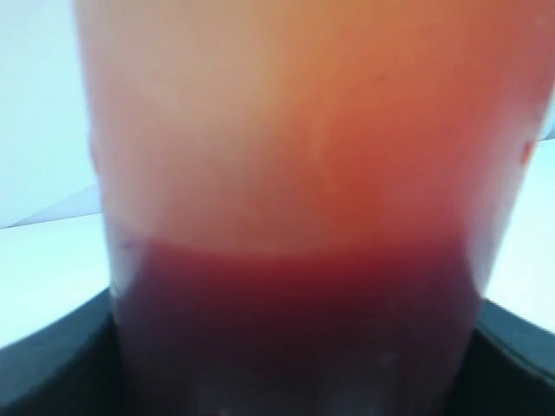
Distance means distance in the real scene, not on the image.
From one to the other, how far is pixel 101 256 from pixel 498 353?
1.048 feet

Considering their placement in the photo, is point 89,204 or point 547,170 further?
point 547,170

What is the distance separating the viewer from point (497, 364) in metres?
0.071

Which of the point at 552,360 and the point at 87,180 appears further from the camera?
the point at 87,180

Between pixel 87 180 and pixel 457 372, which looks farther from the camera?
pixel 87 180

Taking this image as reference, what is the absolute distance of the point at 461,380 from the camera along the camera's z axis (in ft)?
0.268

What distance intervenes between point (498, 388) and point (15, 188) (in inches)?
15.07

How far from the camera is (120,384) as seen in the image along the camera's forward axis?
8.6cm

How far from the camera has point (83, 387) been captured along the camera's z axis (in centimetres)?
7.0

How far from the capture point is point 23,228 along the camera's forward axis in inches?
14.66

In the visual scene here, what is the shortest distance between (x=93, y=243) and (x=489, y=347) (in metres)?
0.338

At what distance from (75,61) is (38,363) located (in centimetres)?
31.9

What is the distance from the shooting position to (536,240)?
1.238 ft

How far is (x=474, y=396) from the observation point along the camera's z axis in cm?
7.9

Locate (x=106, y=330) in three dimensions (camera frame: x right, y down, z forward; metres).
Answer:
(-0.031, 0.026, 0.078)

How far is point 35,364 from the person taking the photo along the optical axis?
0.064 metres

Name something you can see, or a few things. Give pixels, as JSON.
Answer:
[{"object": "bottle", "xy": [294, 172]}]

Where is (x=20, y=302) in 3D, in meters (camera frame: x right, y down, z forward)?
(-0.170, 0.076, 0.287)
